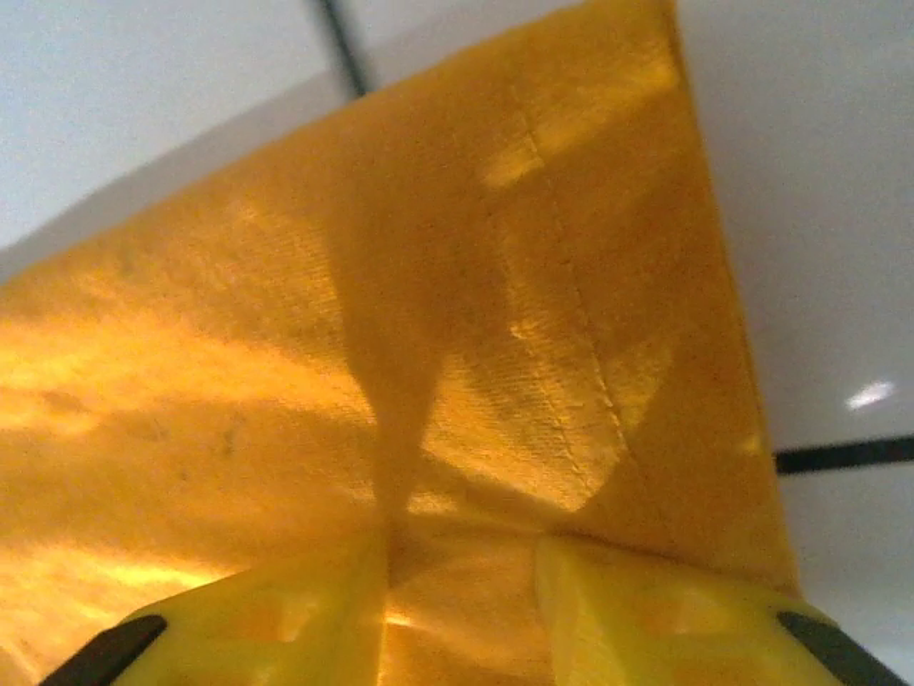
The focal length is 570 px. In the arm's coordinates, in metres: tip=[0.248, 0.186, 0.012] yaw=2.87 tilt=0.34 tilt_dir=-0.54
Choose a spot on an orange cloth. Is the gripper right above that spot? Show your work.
Orange cloth: at (439, 322)
Going straight down, the gripper lands at: (469, 555)
Offset right in the picture: about -0.003 m
Offset up in the picture: about 0.041 m
Picture right, in the arm's axes = (cos(yaw), sin(yaw)) = (cos(2.87), sin(2.87)) = (-0.963, 0.268)
Picture up, in the arm's axes = (-sin(yaw), cos(yaw)) = (-0.268, -0.963)
Move = offset right * picture right + offset up * picture up = -0.003 * (-0.963, 0.268) + 0.041 * (-0.268, -0.963) = (-0.008, -0.040) m
Target = tip + move = (0.248, 0.186) + (-0.008, -0.040) = (0.240, 0.146) m
Distance to move = sqrt((-0.008)^2 + (-0.040)^2) = 0.041 m
Lined up (within 0.02 m)? 0.041 >= 0.02, so no
